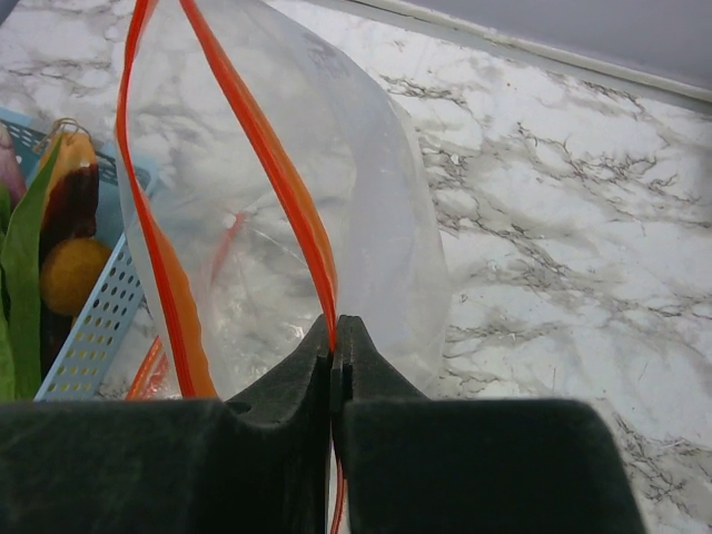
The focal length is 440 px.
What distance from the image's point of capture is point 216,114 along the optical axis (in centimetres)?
47.7

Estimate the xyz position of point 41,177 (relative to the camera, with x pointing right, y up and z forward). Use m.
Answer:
(-0.255, 0.074, 0.348)

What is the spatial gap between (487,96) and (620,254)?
0.722 ft

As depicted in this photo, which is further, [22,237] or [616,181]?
[616,181]

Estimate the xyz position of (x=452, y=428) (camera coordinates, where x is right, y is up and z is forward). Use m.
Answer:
(0.007, -0.012, 0.033)

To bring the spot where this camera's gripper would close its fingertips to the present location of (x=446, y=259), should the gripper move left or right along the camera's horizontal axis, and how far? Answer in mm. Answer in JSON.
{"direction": "right", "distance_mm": 95}

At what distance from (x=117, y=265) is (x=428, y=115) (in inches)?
13.72

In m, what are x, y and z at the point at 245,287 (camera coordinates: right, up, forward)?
(-0.112, -0.018, 0.436)

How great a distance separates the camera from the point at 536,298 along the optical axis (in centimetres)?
42.5

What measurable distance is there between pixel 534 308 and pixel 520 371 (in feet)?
0.20

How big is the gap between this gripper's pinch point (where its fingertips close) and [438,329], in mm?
286

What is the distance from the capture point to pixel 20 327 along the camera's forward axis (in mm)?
342

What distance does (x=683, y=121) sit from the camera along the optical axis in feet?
1.54

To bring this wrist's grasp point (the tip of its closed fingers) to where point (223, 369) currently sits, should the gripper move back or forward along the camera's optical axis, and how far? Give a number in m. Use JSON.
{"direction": "forward", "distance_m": 0.263}

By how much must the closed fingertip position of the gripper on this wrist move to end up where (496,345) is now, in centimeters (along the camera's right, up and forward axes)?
(13.8, -5.4, 26.6)

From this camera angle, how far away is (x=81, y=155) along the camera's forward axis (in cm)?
36.9

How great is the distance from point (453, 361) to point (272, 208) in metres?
0.24

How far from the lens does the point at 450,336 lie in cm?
41.9

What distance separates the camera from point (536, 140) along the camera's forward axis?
0.47 m

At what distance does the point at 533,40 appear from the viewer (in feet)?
1.67

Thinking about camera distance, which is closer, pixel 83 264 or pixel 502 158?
pixel 83 264

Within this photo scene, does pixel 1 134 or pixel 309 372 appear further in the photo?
pixel 1 134

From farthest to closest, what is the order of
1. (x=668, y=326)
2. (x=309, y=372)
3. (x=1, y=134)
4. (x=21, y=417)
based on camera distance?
(x=668, y=326), (x=1, y=134), (x=309, y=372), (x=21, y=417)

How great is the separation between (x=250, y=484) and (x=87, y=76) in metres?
0.62

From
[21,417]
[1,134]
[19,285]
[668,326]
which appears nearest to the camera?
[21,417]

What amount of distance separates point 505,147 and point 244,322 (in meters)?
0.33

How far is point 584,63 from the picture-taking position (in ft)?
1.62
